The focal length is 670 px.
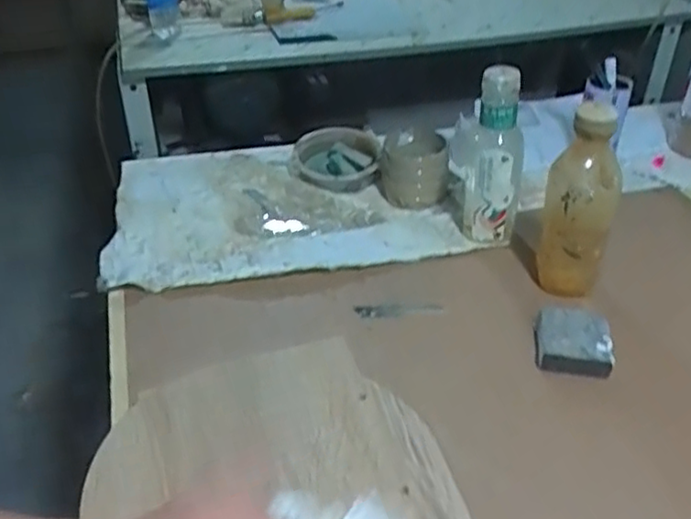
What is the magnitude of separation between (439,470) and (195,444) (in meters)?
0.19

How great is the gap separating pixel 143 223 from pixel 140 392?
1.101ft

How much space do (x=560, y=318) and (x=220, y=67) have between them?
868mm

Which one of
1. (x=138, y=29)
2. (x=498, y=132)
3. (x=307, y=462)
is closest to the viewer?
(x=307, y=462)

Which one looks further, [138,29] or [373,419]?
[138,29]

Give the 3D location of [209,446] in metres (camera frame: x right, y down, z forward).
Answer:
(-0.106, 0.145, 0.521)

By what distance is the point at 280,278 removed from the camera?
2.463 feet

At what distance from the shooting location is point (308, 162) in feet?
3.25

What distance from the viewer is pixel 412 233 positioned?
2.716 feet

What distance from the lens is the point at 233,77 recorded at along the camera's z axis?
4.390 feet

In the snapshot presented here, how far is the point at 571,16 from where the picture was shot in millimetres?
1593

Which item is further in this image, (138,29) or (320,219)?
(138,29)

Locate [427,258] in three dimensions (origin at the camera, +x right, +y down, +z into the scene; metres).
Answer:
(0.097, -0.002, 0.790)

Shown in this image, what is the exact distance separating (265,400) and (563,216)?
0.35m

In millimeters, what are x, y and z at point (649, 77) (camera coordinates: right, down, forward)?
(763, -457, 1679)

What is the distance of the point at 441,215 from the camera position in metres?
0.87

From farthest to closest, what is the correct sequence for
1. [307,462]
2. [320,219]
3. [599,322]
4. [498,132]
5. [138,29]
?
1. [138,29]
2. [320,219]
3. [498,132]
4. [599,322]
5. [307,462]

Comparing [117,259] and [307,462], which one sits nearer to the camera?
[307,462]

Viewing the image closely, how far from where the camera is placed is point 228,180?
3.166ft

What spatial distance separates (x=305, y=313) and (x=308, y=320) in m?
0.02

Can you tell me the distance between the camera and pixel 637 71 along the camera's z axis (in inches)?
65.06

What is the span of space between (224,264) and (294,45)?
752 millimetres

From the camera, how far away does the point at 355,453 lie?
52.2 cm
